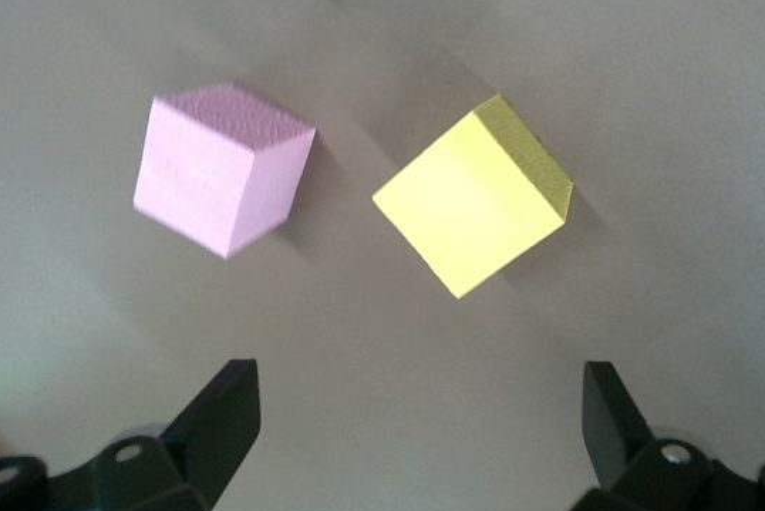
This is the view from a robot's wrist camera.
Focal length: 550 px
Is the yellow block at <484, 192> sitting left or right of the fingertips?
right
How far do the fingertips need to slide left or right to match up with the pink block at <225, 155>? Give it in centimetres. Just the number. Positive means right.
-10.0
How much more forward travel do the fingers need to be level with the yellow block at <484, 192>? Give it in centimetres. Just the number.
7.4
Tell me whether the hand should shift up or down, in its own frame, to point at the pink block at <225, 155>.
up
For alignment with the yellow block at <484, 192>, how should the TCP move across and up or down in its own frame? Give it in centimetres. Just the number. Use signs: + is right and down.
[2.2, -5.2]
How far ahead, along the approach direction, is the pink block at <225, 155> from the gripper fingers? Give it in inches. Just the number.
4.2
